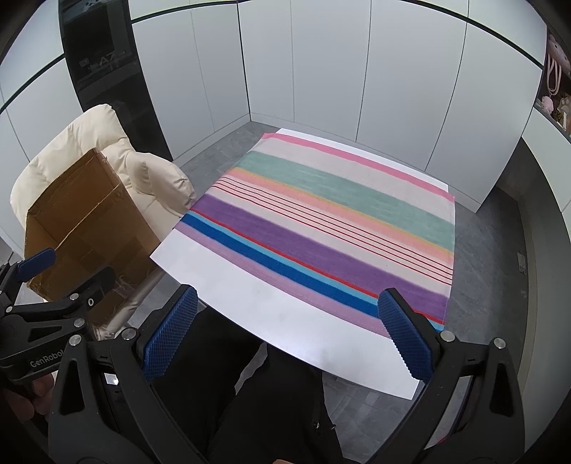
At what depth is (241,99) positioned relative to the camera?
146.9 cm

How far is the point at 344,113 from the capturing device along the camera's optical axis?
1177 mm

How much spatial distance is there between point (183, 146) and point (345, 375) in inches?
57.84

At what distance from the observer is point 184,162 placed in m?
1.346

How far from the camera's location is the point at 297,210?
0.448 meters

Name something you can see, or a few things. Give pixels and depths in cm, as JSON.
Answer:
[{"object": "white worktop", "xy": [271, 314], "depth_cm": 32.2}]

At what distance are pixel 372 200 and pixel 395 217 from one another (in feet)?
0.208

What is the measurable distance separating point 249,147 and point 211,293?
1256 millimetres

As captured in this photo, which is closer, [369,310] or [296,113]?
[369,310]

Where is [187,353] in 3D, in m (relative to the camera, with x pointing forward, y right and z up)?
(0.300, -0.169, -0.219)

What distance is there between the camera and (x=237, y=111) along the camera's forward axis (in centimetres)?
150.1

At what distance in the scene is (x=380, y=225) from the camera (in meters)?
0.417

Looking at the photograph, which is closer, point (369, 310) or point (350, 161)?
point (369, 310)

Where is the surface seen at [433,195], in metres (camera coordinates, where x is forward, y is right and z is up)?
(0.466, 0.373, 0.074)

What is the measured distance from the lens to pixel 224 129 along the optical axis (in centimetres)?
149.5

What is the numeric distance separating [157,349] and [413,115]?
1.282 m

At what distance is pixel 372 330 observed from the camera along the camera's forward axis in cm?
29.5
